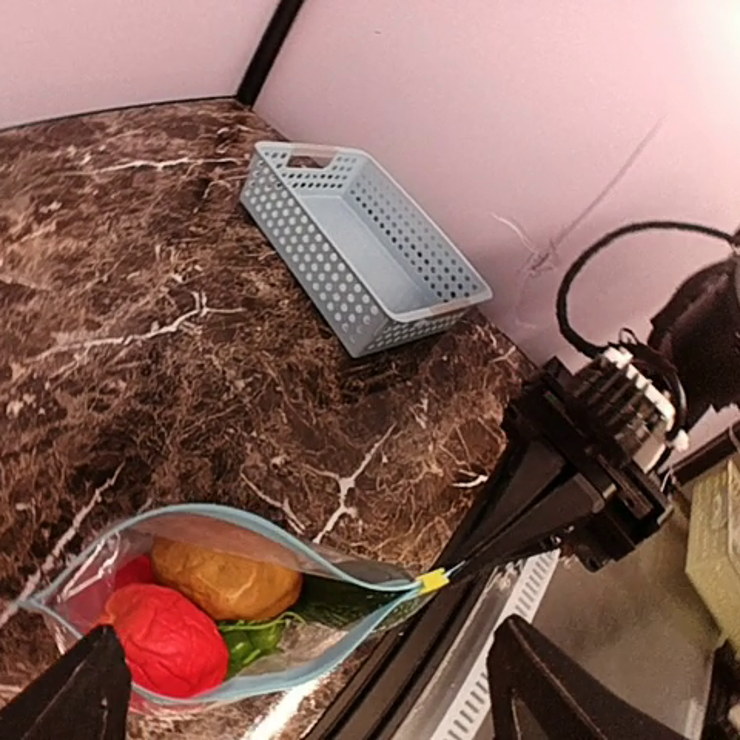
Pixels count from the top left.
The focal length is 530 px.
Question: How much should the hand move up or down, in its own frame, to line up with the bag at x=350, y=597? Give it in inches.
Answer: down: 4.2 inches

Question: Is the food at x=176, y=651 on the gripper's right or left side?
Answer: left

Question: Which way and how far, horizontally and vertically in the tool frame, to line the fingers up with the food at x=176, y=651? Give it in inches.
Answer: left: 2.2 inches, down: 4.2 inches

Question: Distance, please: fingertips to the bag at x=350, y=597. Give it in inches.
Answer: 6.1 inches

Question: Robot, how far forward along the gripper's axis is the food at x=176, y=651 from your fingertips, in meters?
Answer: 0.075 meters

